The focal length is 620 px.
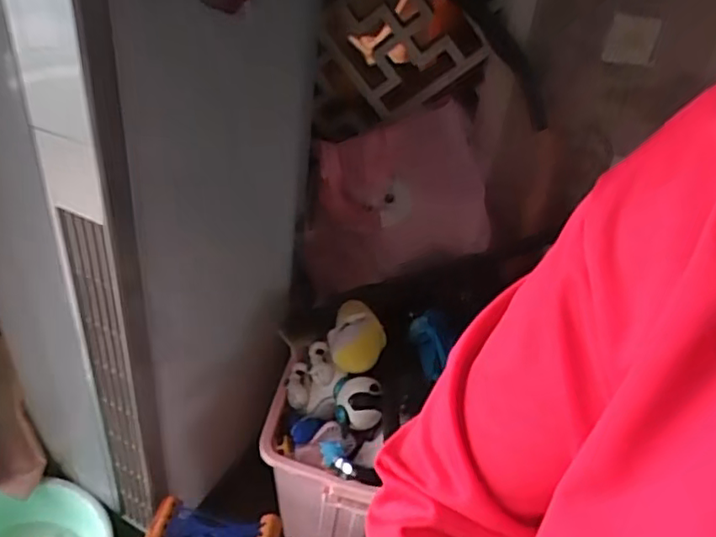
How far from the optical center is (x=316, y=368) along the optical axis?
1091mm

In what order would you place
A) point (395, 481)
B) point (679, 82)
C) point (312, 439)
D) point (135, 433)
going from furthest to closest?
point (679, 82) → point (312, 439) → point (135, 433) → point (395, 481)

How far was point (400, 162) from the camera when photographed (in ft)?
3.726

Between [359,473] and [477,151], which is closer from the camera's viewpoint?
[359,473]

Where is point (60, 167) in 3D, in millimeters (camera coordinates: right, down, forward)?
(-345, -118, 696)

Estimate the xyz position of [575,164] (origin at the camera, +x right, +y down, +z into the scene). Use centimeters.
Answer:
(40.8, -19.5, 119.2)

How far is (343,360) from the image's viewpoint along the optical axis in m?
1.049

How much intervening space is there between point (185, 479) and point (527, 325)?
982mm

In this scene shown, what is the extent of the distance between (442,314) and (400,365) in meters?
0.156

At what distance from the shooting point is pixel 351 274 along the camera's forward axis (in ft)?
4.199

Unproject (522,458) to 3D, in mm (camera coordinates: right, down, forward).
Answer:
(74, 86, 286)

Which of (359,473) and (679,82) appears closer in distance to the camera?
(359,473)

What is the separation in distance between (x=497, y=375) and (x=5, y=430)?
1149mm

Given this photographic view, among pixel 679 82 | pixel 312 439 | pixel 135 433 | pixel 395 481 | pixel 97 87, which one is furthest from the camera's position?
pixel 679 82

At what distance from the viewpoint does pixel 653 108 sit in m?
1.169

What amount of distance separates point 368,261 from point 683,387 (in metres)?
1.078

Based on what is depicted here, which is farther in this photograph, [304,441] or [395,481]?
[304,441]

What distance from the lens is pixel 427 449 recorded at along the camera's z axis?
1.090ft

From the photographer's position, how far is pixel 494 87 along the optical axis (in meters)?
1.150

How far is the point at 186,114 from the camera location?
1.112m

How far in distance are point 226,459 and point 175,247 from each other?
42.4 centimetres

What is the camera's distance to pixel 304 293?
1232 mm

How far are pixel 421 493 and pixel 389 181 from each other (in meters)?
0.887
